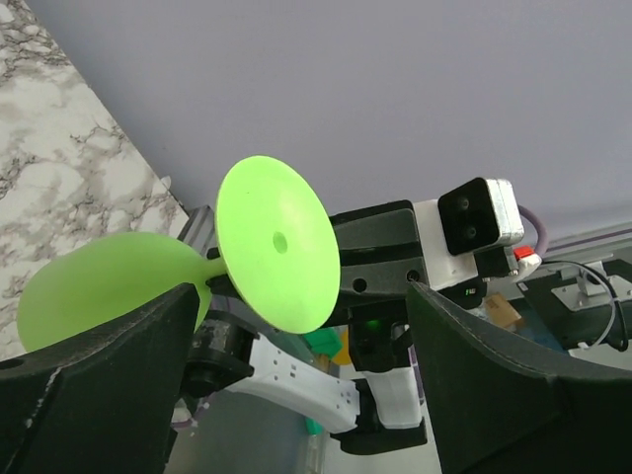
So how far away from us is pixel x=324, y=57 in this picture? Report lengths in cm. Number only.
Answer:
52.0
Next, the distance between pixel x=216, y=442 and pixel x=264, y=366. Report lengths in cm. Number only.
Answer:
20.8
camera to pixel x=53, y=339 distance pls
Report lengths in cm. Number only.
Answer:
19.7
